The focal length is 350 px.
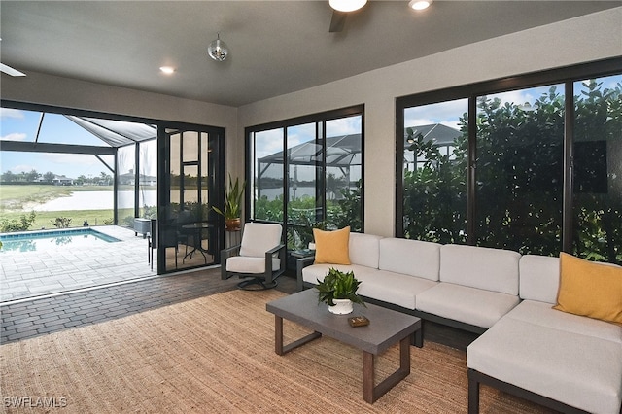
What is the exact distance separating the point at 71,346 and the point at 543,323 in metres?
3.89

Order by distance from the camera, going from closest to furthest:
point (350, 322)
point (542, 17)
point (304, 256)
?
point (350, 322) → point (542, 17) → point (304, 256)

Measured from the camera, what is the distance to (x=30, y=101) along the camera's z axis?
4434 millimetres

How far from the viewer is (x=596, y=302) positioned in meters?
2.51

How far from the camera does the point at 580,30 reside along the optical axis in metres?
3.00

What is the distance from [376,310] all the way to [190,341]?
69.2 inches

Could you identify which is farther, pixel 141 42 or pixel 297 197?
pixel 297 197

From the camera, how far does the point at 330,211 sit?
5.23 m

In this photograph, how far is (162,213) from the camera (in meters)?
5.89

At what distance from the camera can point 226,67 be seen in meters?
4.34

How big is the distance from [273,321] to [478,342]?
2158 millimetres

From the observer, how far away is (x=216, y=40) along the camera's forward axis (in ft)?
10.6

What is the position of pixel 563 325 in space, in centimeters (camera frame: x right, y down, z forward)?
(175, 82, 243)

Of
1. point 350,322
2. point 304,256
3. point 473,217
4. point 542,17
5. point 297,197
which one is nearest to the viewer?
point 350,322

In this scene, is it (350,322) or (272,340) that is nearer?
(350,322)

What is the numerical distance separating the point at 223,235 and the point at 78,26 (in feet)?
13.5

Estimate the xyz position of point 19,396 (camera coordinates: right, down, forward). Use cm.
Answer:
(-199, 130, 238)

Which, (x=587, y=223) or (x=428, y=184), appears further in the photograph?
(x=428, y=184)

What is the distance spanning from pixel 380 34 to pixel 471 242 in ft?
7.68

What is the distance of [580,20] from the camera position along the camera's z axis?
2998mm

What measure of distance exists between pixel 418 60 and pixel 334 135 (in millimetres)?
1563

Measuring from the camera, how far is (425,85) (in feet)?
13.2

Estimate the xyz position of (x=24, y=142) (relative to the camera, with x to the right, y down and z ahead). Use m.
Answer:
(-7.22, -1.63, 8.81)
